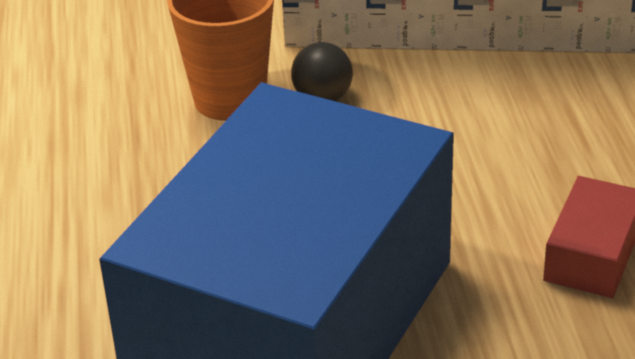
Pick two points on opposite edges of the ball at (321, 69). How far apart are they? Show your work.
Actual span: about 3.9 cm
Edge pixels: (292, 62), (352, 77)
Apparent span = sqrt((352 - 292)^2 + (77 - 62)^2) = 62 px
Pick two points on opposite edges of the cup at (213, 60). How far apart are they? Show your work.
Actual span: about 5.3 cm
Edge pixels: (183, 60), (268, 60)
Apparent span = 268 - 183 = 85 px
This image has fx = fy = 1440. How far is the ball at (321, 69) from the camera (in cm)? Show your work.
Depth = focal length * actual span / apparent span = 1440 * 3.9 / 62 = 90.6 cm
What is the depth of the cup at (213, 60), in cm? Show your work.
Depth = focal length * actual span / apparent span = 1440 * 5.3 / 85 = 89.8 cm
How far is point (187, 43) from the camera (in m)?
0.881
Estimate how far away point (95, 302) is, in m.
0.787
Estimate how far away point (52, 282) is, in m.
0.802
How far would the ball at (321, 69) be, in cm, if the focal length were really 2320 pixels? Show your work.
Depth = focal length * actual span / apparent span = 2320 * 3.9 / 62 = 145.9 cm
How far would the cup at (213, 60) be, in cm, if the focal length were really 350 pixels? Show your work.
Depth = focal length * actual span / apparent span = 350 * 5.3 / 85 = 21.8 cm
